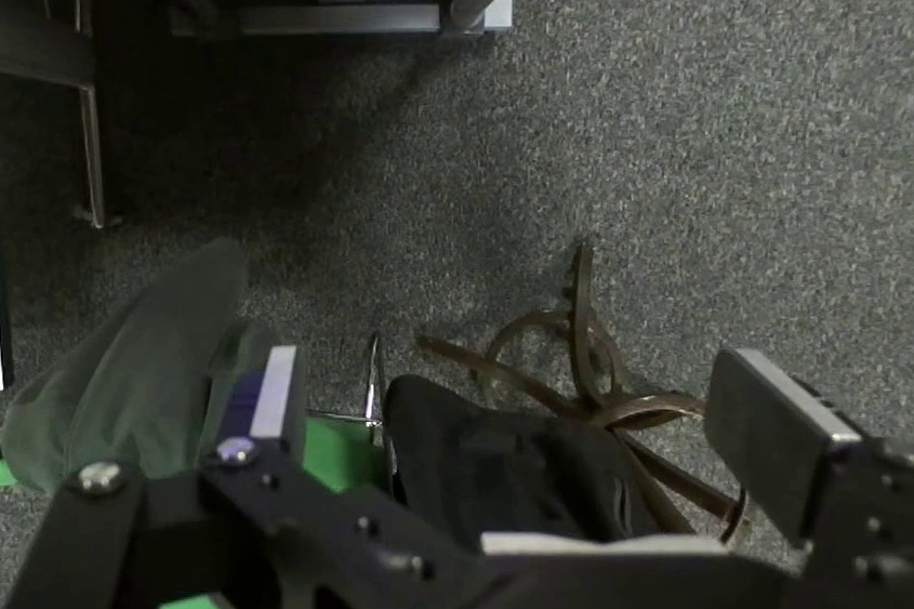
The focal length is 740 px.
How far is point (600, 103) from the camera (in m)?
1.414
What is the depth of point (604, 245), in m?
1.470
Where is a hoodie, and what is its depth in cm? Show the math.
Location: (147, 384)
Edge pixels: (32, 488), (239, 318)
Span in the image = √((239 - 32)² + (488 - 318)²) = 268 px
True span ≈ 28.2 cm
Depth = focal length · true span / span in the image = 740 · 28.2 / 268 = 77.9 cm
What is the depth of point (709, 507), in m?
1.010
